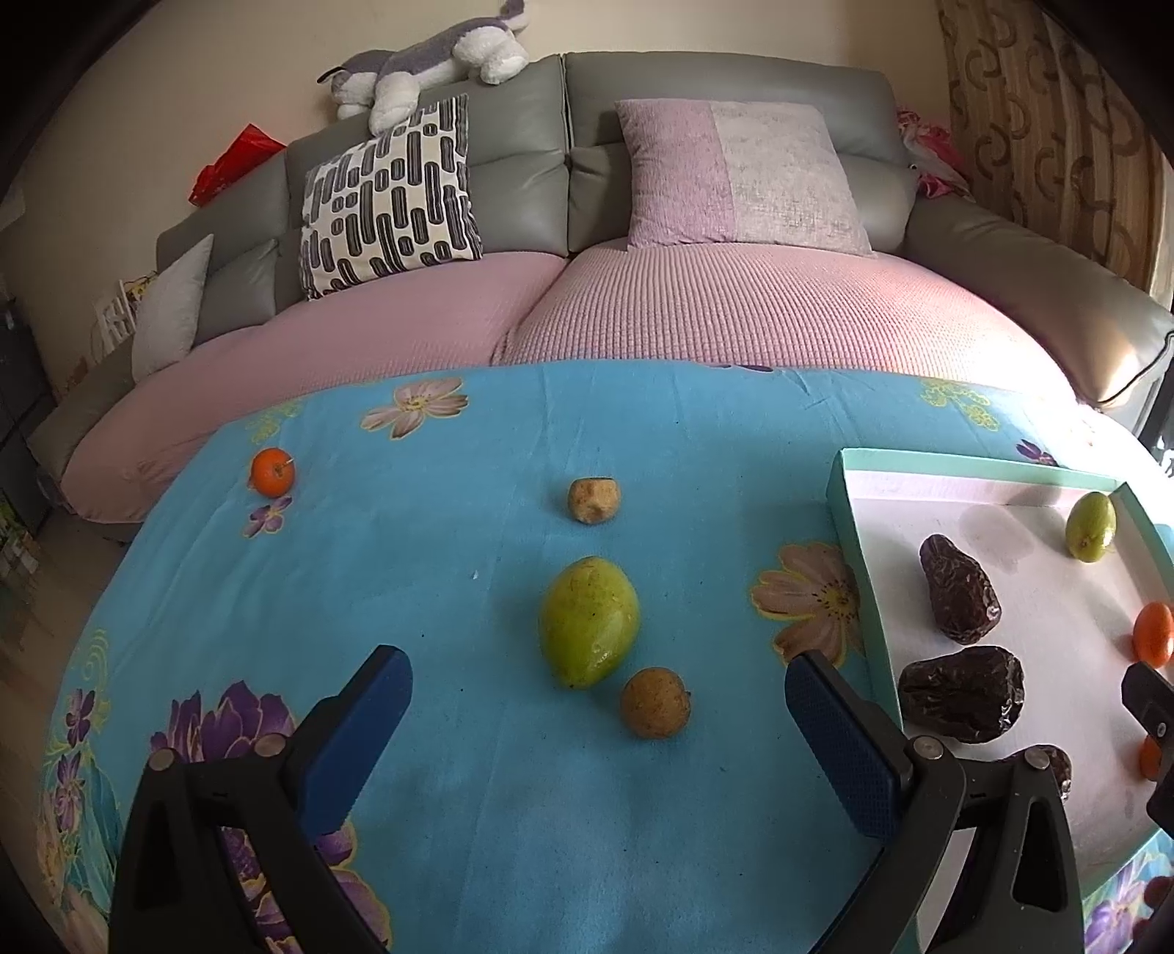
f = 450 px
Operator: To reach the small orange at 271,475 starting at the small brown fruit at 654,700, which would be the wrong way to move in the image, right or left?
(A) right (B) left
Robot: (A)
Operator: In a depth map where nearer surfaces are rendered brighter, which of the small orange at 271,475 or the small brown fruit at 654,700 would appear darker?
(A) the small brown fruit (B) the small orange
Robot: (B)
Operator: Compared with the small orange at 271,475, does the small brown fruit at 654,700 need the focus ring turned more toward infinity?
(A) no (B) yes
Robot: (A)
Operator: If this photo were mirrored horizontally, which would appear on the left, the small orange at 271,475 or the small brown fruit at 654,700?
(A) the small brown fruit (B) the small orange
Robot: (A)
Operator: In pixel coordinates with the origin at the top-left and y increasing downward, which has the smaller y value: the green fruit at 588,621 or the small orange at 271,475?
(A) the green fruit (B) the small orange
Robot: (B)
